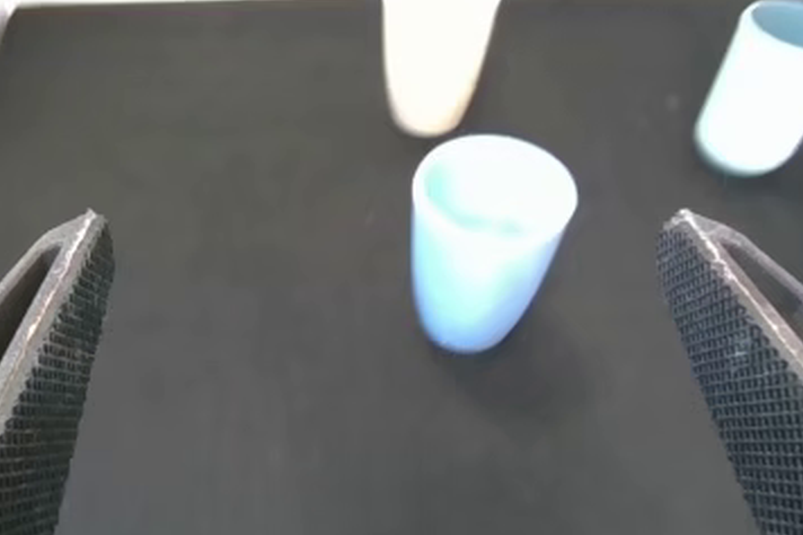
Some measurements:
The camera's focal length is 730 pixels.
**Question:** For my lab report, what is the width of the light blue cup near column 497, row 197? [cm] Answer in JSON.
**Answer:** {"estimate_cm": 7.1}

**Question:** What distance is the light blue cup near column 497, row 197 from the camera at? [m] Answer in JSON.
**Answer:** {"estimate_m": 0.391}

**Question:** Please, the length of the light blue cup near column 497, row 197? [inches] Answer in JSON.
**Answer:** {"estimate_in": 4.5}

